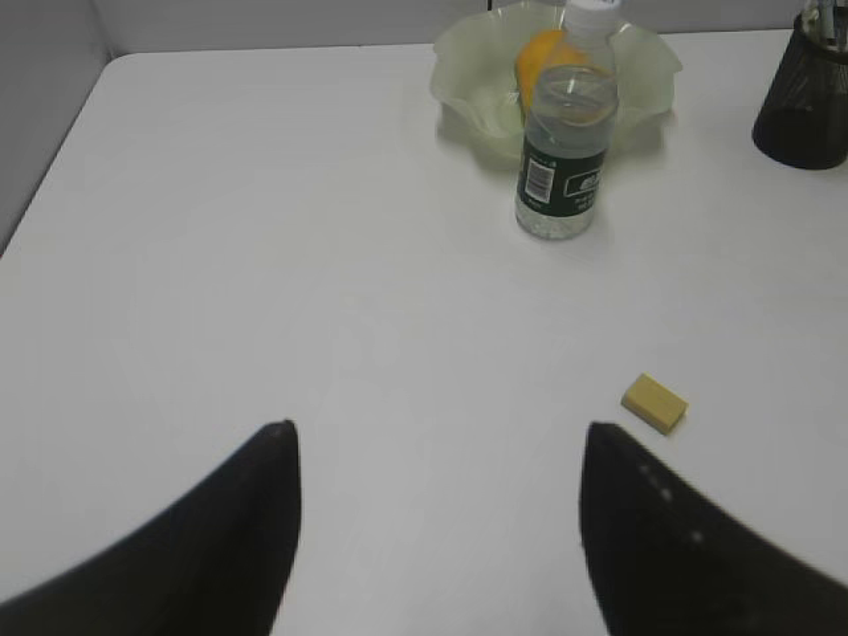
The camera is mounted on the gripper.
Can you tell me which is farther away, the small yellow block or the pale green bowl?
the pale green bowl
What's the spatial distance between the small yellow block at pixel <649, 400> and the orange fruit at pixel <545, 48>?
approx. 0.332 m
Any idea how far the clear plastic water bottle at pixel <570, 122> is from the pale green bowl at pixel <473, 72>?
approx. 0.211 m
